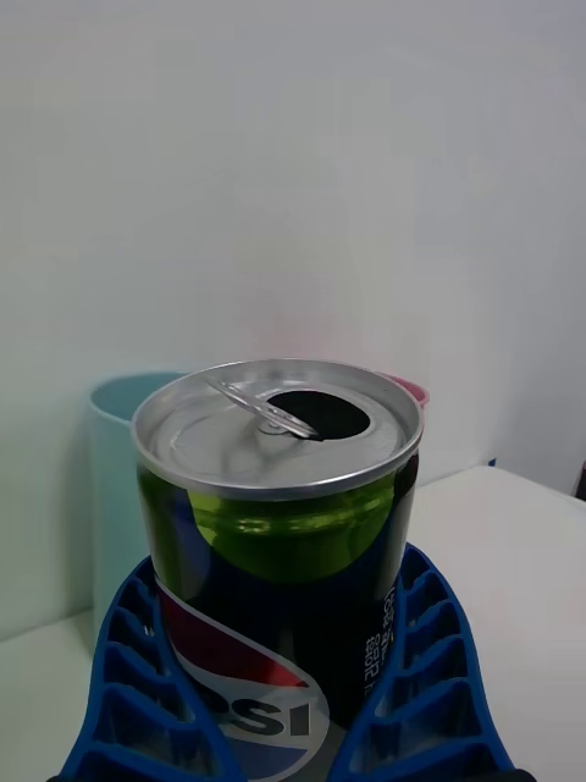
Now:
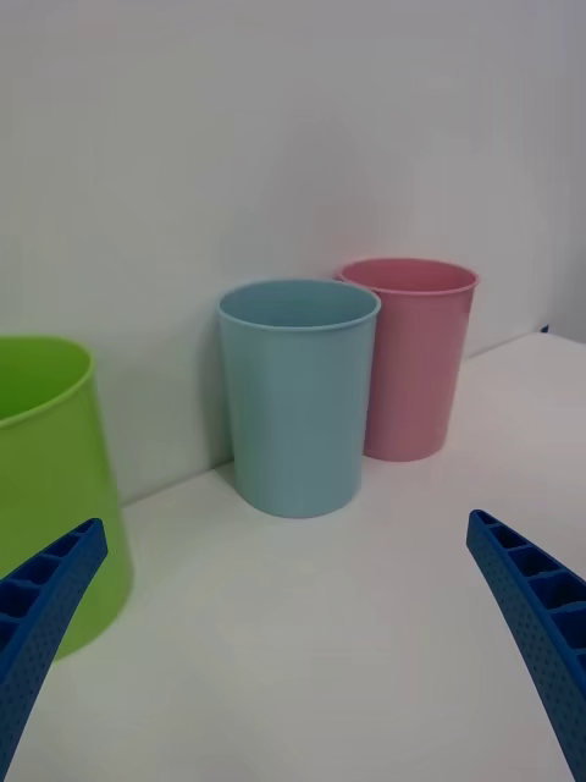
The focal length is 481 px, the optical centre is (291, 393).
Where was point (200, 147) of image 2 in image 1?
[99, 197]
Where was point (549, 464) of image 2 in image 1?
[511, 635]
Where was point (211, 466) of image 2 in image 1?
[68, 612]
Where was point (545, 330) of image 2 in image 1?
[492, 463]
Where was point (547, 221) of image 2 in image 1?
[495, 350]
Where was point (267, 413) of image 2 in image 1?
[137, 548]
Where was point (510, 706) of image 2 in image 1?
out of view
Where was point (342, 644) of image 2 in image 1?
out of view
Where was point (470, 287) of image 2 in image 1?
[419, 405]
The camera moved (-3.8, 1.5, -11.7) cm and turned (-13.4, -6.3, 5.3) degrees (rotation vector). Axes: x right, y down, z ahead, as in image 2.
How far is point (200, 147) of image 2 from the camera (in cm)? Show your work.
Match in image 1: (99, 197)
Lens distortion: small
Without the rotation = (99, 197) rotated by (13.4, 6.3, -5.3) degrees = (114, 80)
Parallax in x = 114 − 200 = -86 px
Pixels from centre = 114 − 291 = -177 px
Depth = (focal length × move right − pixels from centre × move ahead) ÷ parallax = (481 × (-3.8) − (-177) × (-11.7)) ÷ (-86) = (-1827.8 − 2070.9) ÷ (-86) = -3898.7 ÷ (-86) = 45.3 cm
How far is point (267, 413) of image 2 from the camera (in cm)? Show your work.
Match in image 1: (137, 548)
Lens distortion: small
Without the rotation = (137, 548) rotated by (13.4, 6.3, -5.3) degrees = (208, 438)
Parallax in x = 208 − 267 = -59 px
Pixels from centre = 208 − 291 = -83 px
Depth = (focal length × move right − pixels from centre × move ahead) ÷ parallax = (481 × (-3.8) − (-83) × (-11.7)) ÷ (-59) = (-1827.8 − 971.1) ÷ (-59) = -2798.9 ÷ (-59) = 47.4 cm
